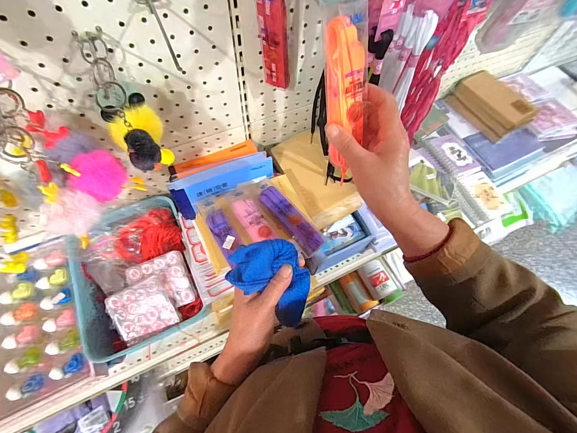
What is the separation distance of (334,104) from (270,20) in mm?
158

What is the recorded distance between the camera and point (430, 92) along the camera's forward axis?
1.574 ft

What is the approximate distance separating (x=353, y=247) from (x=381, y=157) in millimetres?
329

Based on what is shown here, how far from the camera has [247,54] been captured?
419mm

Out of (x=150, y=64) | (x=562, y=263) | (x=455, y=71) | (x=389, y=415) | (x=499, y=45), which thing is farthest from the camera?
(x=562, y=263)

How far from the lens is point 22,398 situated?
42.7 cm

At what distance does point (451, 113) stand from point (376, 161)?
0.65 m

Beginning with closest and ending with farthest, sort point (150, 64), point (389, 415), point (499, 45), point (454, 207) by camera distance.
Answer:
point (389, 415) → point (150, 64) → point (499, 45) → point (454, 207)

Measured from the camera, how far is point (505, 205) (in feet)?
2.13

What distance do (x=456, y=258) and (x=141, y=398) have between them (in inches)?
29.22

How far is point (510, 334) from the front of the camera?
279 mm

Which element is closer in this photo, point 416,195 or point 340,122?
point 340,122

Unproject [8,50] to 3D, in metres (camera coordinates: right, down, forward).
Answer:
(-0.295, -0.175, 0.290)

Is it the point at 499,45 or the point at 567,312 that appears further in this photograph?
the point at 499,45

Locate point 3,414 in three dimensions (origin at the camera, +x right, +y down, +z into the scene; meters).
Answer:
(-0.423, 0.293, 0.407)

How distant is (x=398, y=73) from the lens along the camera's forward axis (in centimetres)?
42.8

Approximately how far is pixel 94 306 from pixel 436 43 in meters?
0.74

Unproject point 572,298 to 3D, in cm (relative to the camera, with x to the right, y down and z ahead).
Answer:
(142.7, 41.2, 138.3)

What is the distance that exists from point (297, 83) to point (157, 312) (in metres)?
0.48

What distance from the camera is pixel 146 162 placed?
0.32m

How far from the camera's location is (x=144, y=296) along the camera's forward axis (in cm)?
47.8

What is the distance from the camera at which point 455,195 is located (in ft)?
2.08
